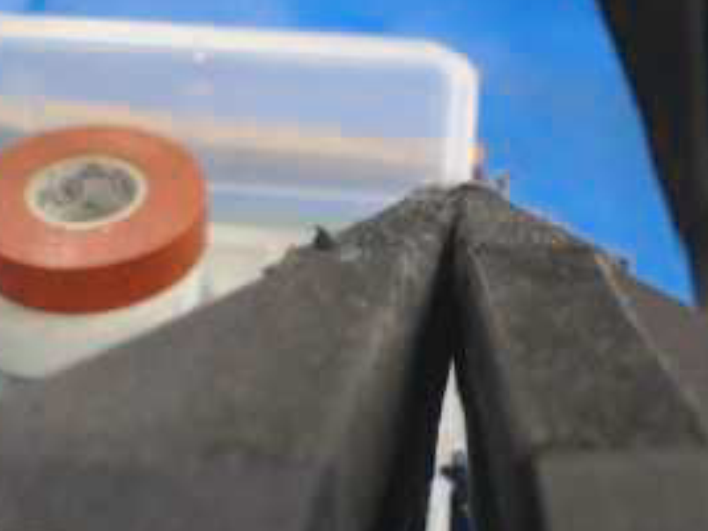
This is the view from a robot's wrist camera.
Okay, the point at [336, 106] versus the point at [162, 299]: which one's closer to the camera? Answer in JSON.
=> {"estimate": "point at [162, 299]"}
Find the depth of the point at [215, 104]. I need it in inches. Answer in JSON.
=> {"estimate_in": 19.4}
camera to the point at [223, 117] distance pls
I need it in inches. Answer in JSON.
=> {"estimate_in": 19.5}
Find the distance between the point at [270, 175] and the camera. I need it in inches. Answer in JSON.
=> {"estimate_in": 20.0}
